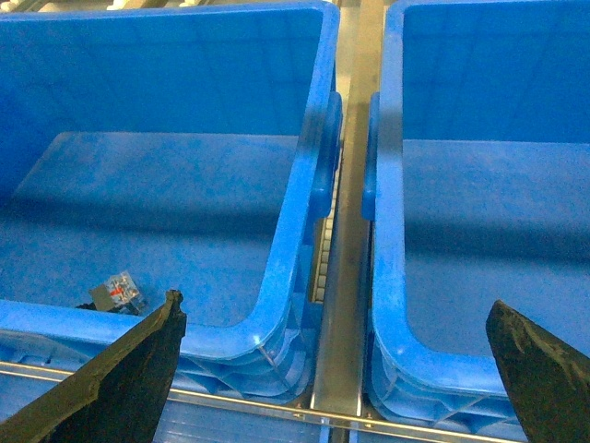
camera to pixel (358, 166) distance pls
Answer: approx. 409 mm
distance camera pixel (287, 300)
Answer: approx. 172 mm
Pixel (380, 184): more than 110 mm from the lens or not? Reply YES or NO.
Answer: YES
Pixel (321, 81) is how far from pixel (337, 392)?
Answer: approx. 232 mm
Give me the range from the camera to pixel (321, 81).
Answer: approx. 269 mm
